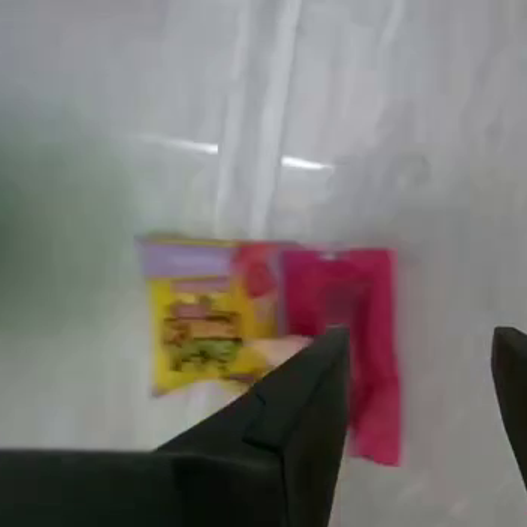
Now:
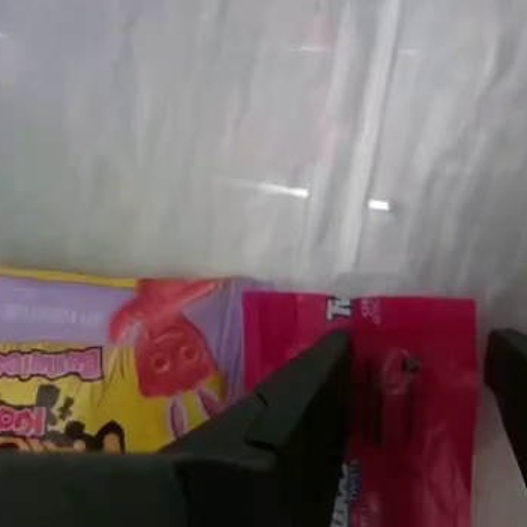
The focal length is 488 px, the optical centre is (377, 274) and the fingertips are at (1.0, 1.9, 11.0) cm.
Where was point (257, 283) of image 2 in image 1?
[289, 242]
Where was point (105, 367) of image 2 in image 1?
[229, 285]
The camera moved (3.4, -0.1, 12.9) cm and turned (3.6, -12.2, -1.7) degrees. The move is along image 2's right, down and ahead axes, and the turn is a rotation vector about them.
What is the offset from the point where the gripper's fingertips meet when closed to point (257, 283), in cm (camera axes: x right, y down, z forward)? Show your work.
Match in image 1: (289, 242)
Lens distortion: small
Without the rotation = (289, 242) rotated by (-3.6, 12.2, 1.7) degrees = (394, 272)
Parallax in x = 394 − 257 = 137 px
Pixels from centre = 394 − 377 = 17 px
Depth = (focal length × move right − pixels from centre × move ahead) / parallax = (488 × 3.4 − 17 × 12.9) / 137 = (1659.2 − 219.3) / 137 = 1439.9 / 137 = 10.5 cm
Right of the camera = (x − centre x) × depth / focal length = (257 − 377) × 10.5 / 488 = -2.6 cm
Down from the camera = (y − centre y) × depth / focal length = (283 − 274) × 10.5 / 488 = 0.2 cm
Offset = (right, down, depth) − fingertips = (-2.6, 0.2, 10.5) − (1.0, 1.9, 11.0) = (-3.6, -1.7, -0.5) cm
Between the fingers? maybe
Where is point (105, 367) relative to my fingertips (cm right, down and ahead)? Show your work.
Match in image 1: (229, 285)
Lens distortion: small
Without the rotation = (229, 285) rotated by (-3.6, 12.2, 1.7) degrees = (336, 312)
Parallax in x = 336 − 105 = 231 px
Pixels from centre = 336 − 377 = -41 px
Depth = (focal length × move right − pixels from centre × move ahead) / parallax = (488 × 3.4 − (-41) × 12.9) / 231 = (1659.2 − (-528.9)) / 231 = 2188.1 / 231 = 9.5 cm
Right of the camera = (x − centre x) × depth / focal length = (105 − 377) × 9.5 / 488 = -5.3 cm
Down from the camera = (y − centre y) × depth / focal length = (367 − 274) × 9.5 / 488 = 1.8 cm
Offset = (right, down, depth) − fingertips = (-5.3, 1.8, 9.5) − (1.0, 1.9, 11.0) = (-6.3, -0.1, -1.5) cm
Between the fingers? no
